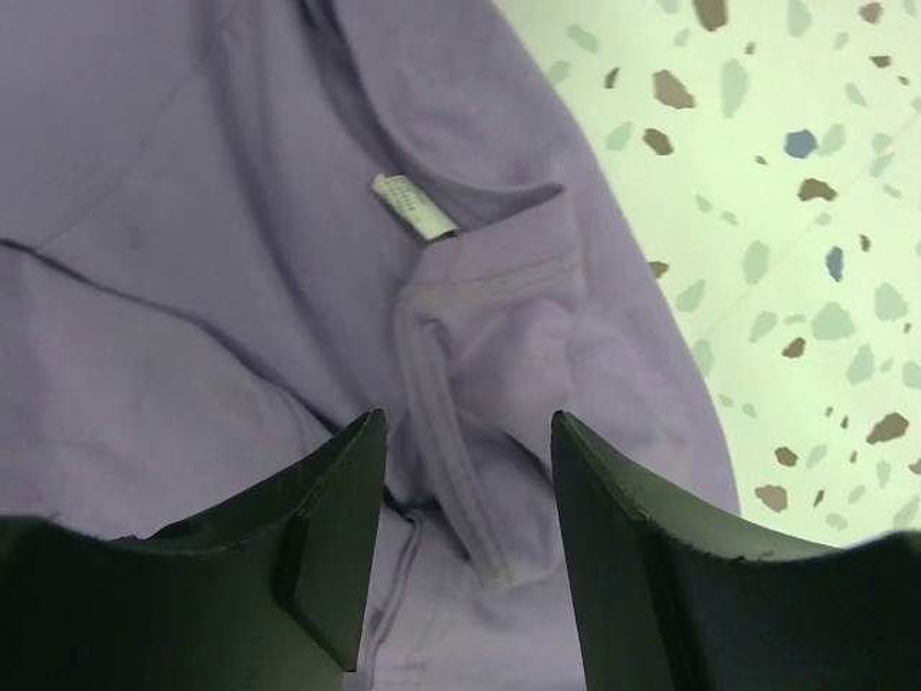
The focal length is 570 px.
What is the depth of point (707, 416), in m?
0.239
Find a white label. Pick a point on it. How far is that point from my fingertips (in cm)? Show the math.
Where the fingertips would meet: pixel (466, 422), depth ≈ 14.9 cm
White label: pixel (415, 206), depth ≈ 19.8 cm
Ahead = object depth − fingertip depth = 19.8 − 14.9 = 4.9 cm
Right of the fingertips ≈ -1.9 cm
Down from the fingertips ≈ -7.0 cm
Straight-line distance = √(ahead² + right² + down²) = √(4.9² + (-1.9)² + (-7.0)²) = 8.8 cm
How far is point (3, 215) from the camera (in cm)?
18.3
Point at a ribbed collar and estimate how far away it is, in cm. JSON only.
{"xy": [439, 389], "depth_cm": 19.0}
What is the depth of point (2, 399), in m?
0.192
